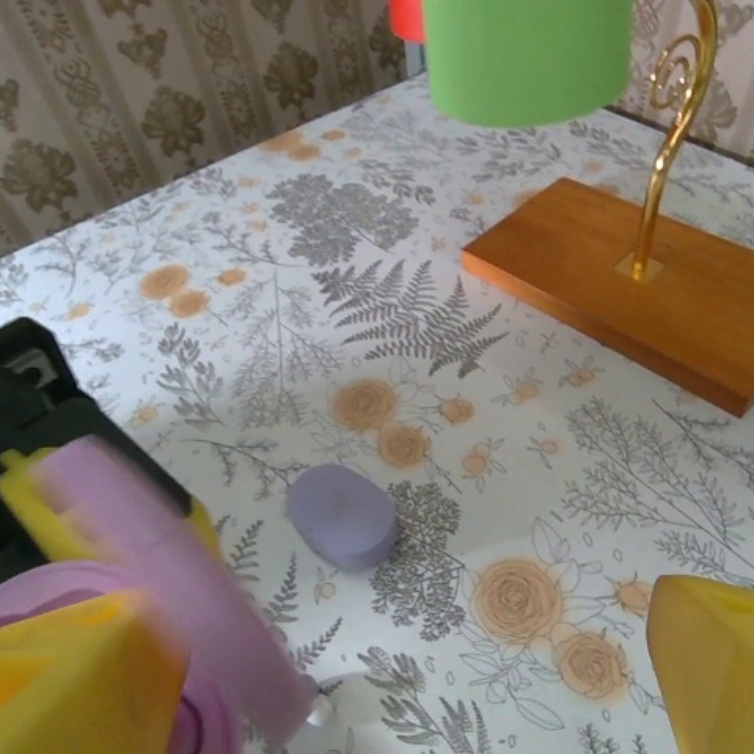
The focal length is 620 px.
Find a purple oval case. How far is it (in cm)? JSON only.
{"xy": [341, 514], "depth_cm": 29.8}
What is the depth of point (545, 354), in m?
0.388
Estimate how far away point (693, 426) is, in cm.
33.9
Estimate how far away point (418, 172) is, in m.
0.549
